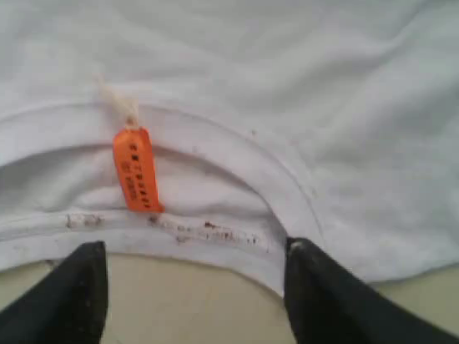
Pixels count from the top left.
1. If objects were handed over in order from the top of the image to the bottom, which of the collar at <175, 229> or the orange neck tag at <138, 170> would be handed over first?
The orange neck tag
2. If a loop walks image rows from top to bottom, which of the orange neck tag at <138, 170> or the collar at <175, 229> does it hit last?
The collar
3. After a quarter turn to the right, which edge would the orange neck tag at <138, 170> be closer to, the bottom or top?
Top
